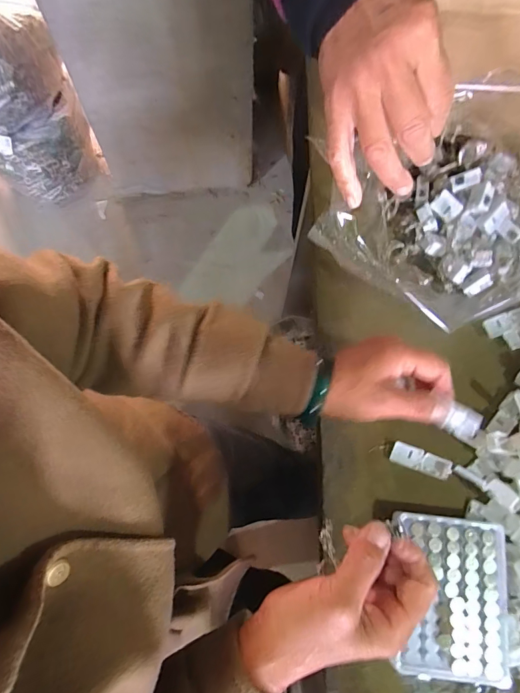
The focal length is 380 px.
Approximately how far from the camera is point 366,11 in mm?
284

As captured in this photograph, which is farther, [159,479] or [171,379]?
[159,479]

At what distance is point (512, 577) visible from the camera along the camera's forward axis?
324mm

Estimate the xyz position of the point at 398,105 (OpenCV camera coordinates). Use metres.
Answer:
(0.093, -0.159, 0.290)

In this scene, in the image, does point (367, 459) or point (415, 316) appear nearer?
point (367, 459)

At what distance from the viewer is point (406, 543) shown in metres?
0.239

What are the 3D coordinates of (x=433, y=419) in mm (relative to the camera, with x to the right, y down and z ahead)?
(142, 64, 311)

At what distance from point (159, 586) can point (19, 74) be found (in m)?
1.261

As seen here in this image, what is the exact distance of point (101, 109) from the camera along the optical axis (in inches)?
40.99

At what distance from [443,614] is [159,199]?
1.318 meters

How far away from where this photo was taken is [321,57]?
12.29 inches

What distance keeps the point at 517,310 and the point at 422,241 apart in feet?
0.406

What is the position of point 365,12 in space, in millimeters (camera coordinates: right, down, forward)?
(67, -212, 285)

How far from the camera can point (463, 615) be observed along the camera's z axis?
297mm

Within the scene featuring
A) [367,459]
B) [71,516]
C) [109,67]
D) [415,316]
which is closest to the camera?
[71,516]

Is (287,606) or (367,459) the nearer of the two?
(287,606)

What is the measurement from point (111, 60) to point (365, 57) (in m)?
0.884

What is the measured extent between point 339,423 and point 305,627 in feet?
0.647

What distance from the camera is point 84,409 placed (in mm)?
211

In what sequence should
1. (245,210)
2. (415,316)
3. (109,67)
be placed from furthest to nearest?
1. (245,210)
2. (109,67)
3. (415,316)

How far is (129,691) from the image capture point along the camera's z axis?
18.8 cm

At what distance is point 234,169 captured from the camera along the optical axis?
1248 mm

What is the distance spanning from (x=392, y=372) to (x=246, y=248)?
104.7 centimetres
